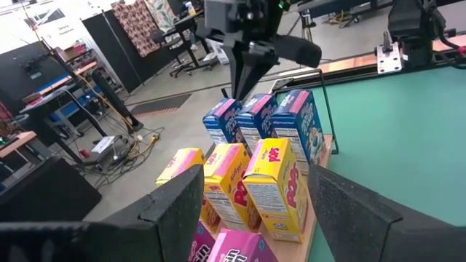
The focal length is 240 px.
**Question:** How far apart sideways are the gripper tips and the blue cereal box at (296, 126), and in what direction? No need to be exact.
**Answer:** right: 3 inches

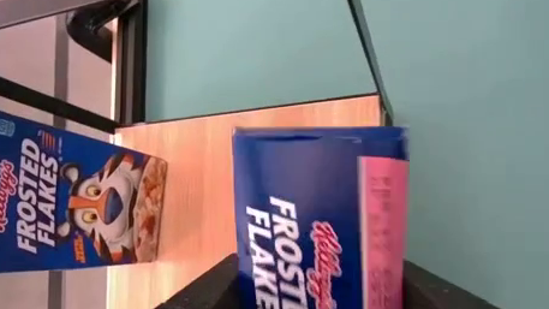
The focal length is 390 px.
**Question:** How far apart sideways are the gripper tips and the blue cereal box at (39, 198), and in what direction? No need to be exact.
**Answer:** left: 5 inches

